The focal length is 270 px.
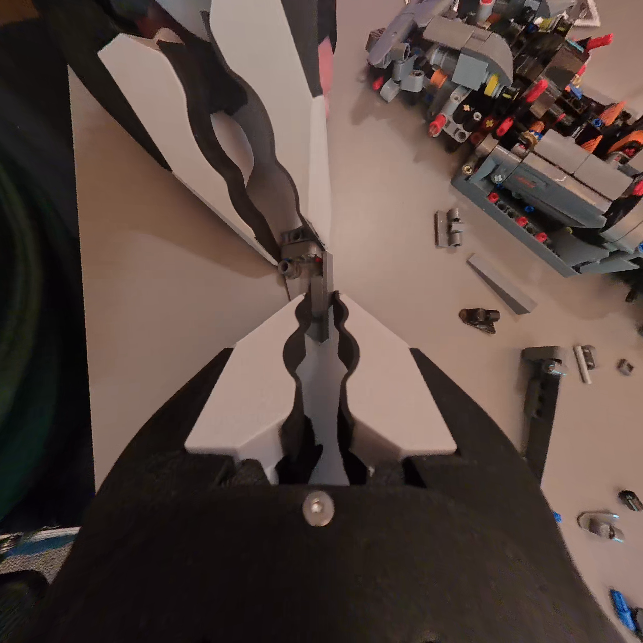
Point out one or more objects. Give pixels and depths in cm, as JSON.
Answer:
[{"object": "sub-assembly", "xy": [297, 252], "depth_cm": 14.7}, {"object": "grey wedge", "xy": [501, 288], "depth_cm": 16.8}, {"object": "thin grey plate", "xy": [322, 313], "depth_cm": 14.8}, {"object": "dark beam", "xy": [543, 382], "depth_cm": 15.9}]

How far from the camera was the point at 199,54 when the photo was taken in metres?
0.12

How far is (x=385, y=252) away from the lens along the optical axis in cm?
16.9

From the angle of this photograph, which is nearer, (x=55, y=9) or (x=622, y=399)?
(x=55, y=9)

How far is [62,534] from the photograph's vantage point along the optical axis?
0.554ft

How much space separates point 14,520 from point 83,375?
3.54 inches

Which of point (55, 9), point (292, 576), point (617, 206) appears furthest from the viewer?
point (617, 206)

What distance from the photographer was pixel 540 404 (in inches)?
6.20

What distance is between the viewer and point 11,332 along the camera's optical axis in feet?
0.43

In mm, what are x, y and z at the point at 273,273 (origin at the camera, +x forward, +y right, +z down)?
(159, -28, -28)

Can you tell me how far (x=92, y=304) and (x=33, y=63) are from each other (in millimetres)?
243

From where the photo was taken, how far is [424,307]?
167 millimetres

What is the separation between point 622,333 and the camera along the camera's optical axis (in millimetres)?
180

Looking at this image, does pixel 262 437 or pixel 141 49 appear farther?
pixel 141 49

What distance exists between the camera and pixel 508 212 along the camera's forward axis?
177mm

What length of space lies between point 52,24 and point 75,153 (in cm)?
7.8

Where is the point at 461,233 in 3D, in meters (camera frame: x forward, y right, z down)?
(0.177, 0.092, -0.058)

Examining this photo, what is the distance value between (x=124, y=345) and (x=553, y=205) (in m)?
0.25
